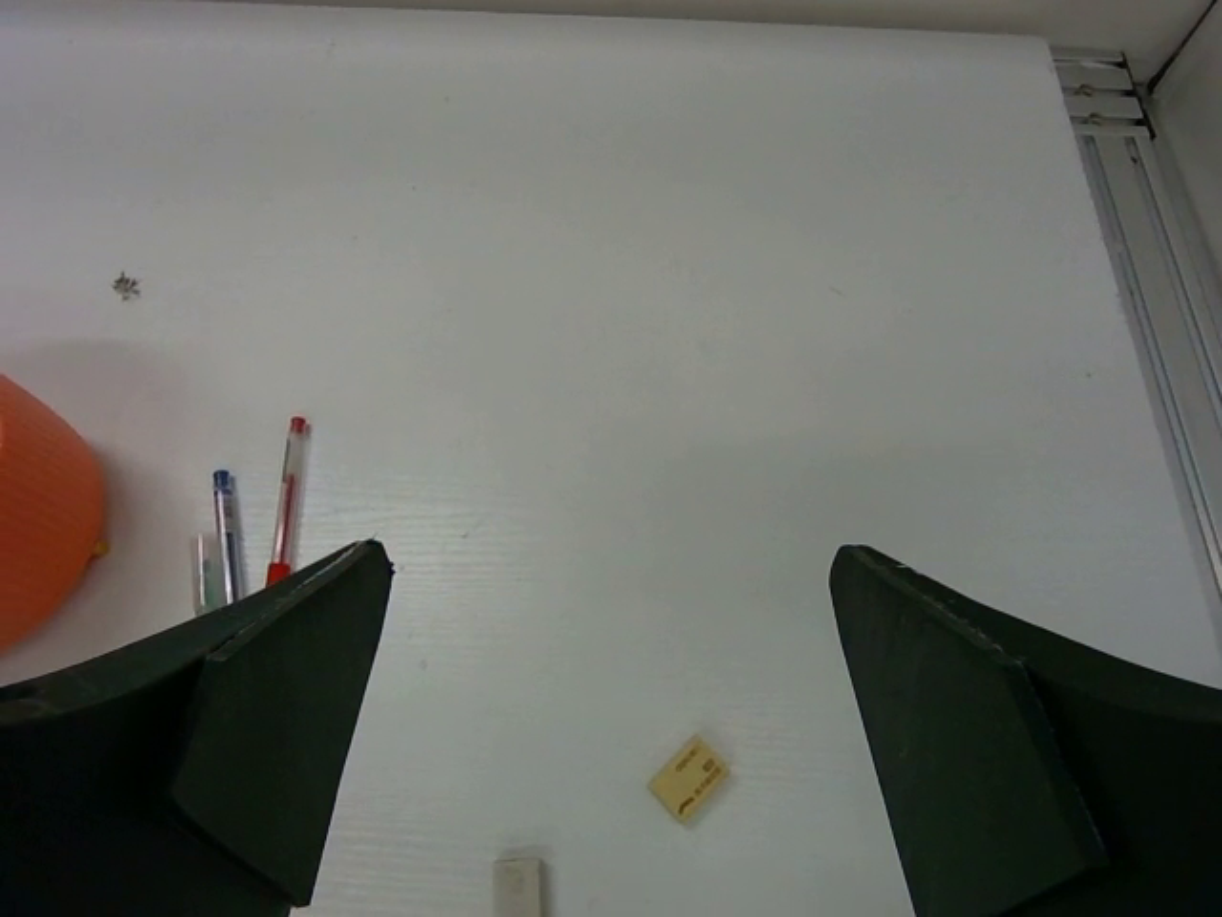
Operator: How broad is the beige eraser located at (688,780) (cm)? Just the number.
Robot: 3.3
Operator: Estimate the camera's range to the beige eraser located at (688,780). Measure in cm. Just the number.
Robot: 33.6
